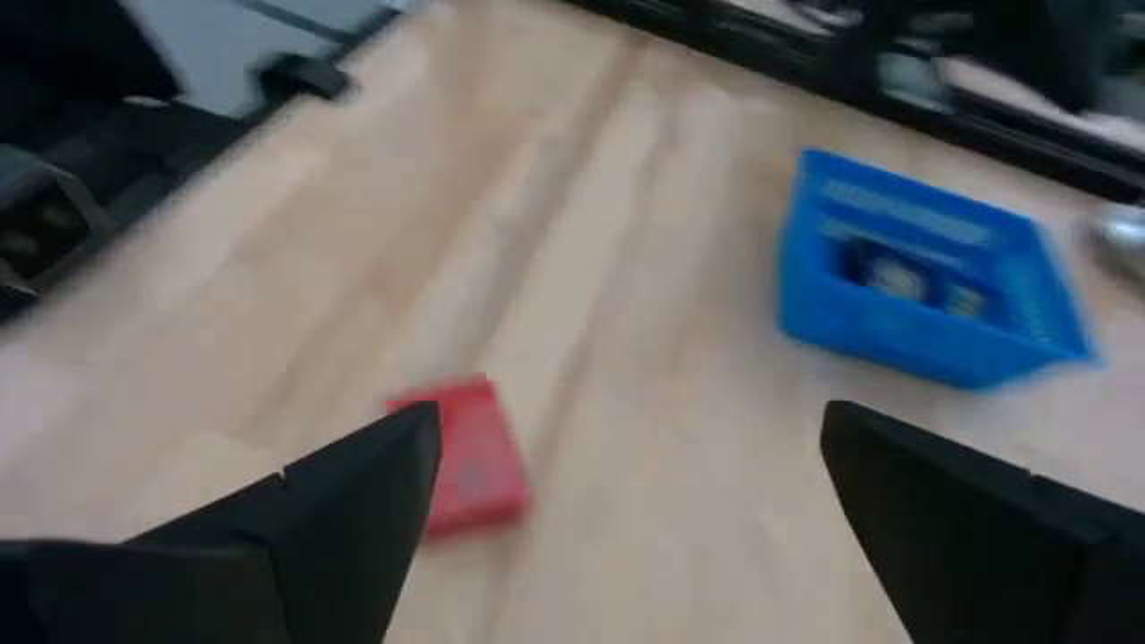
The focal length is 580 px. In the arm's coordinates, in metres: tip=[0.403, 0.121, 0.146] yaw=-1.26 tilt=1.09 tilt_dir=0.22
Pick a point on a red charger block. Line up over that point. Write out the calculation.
Red charger block: at (483, 480)
Spot straight below the gripper: (535, 628)
Gap right in the image: about -0.025 m
Gap up in the image: about 0.043 m
Image right, in the arm's axes = (cos(yaw), sin(yaw)) = (cos(-1.26), sin(-1.26)) = (0.306, -0.952)
Image up, in the arm's axes = (-sin(yaw), cos(yaw)) = (0.952, 0.306)
Move = gap right * image right + gap up * image up = -0.025 * (0.306, -0.952) + 0.043 * (0.952, 0.306) = (0.033, 0.037) m
New position = tip + move = (0.403, 0.121) + (0.033, 0.037) = (0.436, 0.158) m
Distance to move = sqrt(0.033^2 + 0.037^2) = 0.050 m
Lined up before moving (within 0.02 m)? 0.050 >= 0.02, so no
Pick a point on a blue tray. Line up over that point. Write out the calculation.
Blue tray: at (968, 242)
Spot straight below the gripper: (535, 628)
Gap right in the image: about 0.256 m
Gap up in the image: about 0.221 m
Image right, in the arm's axes = (cos(yaw), sin(yaw)) = (cos(-1.26), sin(-1.26)) = (0.306, -0.952)
Image up, in the arm's axes = (-sin(yaw), cos(yaw)) = (0.952, 0.306)
Move = gap right * image right + gap up * image up = 0.256 * (0.306, -0.952) + 0.221 * (0.952, 0.306) = (0.289, -0.176) m
New position = tip + move = (0.403, 0.121) + (0.289, -0.176) = (0.692, -0.055) m
Distance to move = sqrt(0.289^2 + (-0.176)^2) = 0.338 m
Lined up before moving (within 0.02 m)? 0.338 >= 0.02, so no
